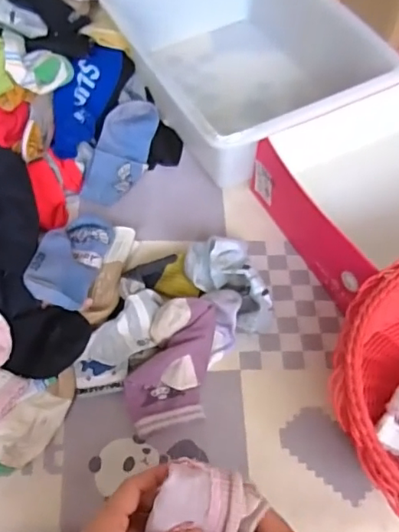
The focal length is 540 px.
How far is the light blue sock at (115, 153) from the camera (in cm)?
73.4
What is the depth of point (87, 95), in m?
0.69
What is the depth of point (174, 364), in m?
0.56
